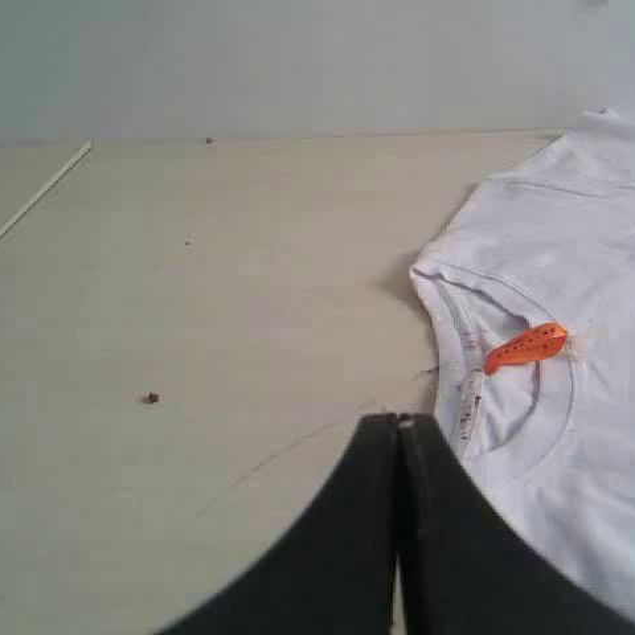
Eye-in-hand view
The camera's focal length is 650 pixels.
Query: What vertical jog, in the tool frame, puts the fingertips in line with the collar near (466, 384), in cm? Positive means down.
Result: 10.6
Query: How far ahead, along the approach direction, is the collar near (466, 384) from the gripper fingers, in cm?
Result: 22.1
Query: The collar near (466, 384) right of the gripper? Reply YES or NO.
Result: YES.
